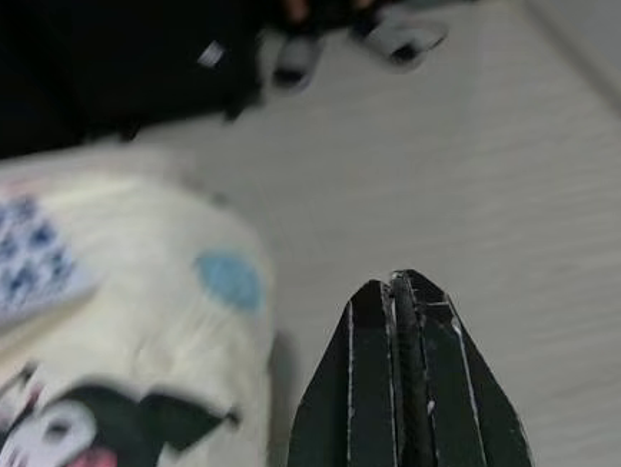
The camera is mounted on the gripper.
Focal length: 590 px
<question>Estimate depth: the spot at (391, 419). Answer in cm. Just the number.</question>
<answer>7.2</answer>
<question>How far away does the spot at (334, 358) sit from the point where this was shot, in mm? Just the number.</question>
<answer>85</answer>
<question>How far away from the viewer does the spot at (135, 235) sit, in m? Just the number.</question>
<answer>0.584</answer>
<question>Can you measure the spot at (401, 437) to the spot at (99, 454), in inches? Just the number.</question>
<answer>16.0</answer>
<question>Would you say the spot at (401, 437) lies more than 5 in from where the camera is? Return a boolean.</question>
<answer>False</answer>
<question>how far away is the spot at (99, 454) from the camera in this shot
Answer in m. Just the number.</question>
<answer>0.421</answer>
